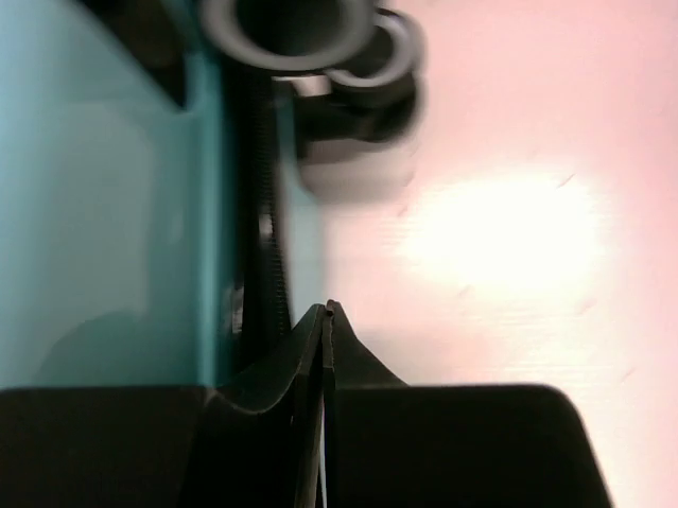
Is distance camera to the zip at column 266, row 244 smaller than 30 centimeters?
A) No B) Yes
B) Yes
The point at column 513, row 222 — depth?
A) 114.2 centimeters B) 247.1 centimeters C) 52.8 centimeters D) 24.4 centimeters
D) 24.4 centimeters
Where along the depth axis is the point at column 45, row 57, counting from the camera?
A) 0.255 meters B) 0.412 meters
A) 0.255 meters
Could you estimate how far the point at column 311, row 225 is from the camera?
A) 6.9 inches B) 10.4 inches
B) 10.4 inches
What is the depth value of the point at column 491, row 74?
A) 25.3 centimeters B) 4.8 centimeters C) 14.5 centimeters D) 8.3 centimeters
A) 25.3 centimeters
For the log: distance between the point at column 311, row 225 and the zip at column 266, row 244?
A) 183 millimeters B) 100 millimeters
B) 100 millimeters
